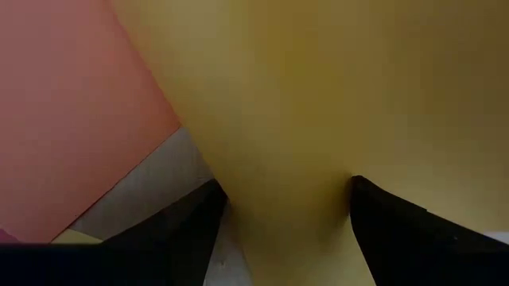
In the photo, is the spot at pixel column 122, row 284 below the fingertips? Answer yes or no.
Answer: Yes.
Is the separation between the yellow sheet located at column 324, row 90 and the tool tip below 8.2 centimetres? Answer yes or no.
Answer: Yes
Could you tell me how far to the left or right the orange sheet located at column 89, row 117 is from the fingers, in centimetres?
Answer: 7.1 centimetres left or so.
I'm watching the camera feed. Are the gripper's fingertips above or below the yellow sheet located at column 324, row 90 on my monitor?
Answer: The gripper's fingertips appear below the yellow sheet located at column 324, row 90 in the shot.
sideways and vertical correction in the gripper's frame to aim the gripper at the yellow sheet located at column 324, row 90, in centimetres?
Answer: Move 1.9 centimetres right and 3.9 centimetres up.
